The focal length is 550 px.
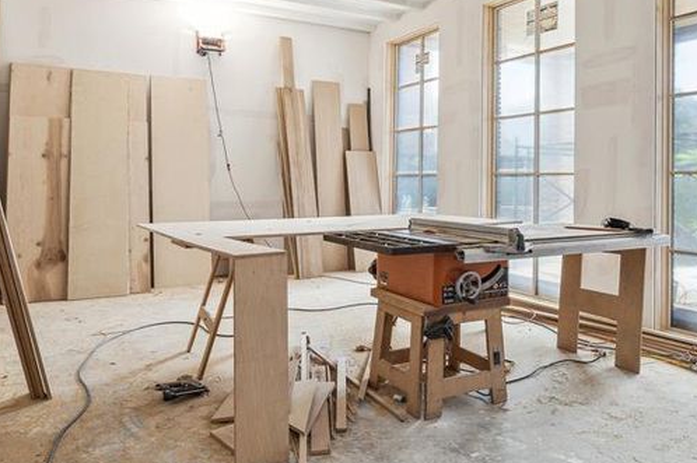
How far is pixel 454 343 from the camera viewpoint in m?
2.84

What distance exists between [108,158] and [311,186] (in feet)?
6.74

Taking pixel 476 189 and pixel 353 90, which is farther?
pixel 353 90

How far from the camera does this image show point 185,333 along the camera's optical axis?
12.9ft

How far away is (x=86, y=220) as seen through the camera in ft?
16.7

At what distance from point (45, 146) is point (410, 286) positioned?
3944 mm

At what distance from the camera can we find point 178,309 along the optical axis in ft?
15.2

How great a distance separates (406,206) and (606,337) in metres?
3.12

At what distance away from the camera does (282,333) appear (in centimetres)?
209

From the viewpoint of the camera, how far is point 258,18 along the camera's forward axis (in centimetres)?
608

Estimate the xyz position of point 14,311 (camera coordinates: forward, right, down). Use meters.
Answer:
(2.77, -1.57, 0.37)

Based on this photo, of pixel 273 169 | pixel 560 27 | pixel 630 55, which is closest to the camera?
pixel 630 55

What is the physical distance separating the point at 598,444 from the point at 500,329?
0.63m

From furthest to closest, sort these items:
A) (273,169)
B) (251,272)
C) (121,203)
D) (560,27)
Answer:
1. (273,169)
2. (121,203)
3. (560,27)
4. (251,272)

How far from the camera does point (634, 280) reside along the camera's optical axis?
3.03 metres

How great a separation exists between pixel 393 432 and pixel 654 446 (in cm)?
107

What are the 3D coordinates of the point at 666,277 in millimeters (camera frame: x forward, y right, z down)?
(3578, 2170, 309)

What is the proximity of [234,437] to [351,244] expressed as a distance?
909 millimetres

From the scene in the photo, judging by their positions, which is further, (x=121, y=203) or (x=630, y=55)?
(x=121, y=203)

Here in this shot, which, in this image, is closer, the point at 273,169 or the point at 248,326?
the point at 248,326

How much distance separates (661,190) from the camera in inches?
138

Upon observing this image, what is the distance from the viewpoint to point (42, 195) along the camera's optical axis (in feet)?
16.4

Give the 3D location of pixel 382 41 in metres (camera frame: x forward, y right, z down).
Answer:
(6.42, 0.43, -2.29)
